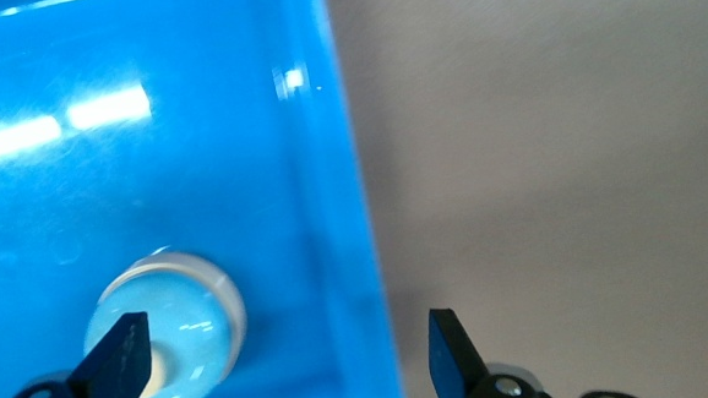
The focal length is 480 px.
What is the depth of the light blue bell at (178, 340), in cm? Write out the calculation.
Real span ≈ 6.1 cm
Edges: (124, 273), (215, 387)
Span in the image = sqrt((215 - 124)^2 + (387 - 273)^2) = 146 px
Distance = focal length * real span / span in the image = 480 * 6.1 / 146 = 20.1 cm
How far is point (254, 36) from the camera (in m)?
0.199
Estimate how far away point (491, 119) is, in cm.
20.1
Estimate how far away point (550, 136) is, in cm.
20.1
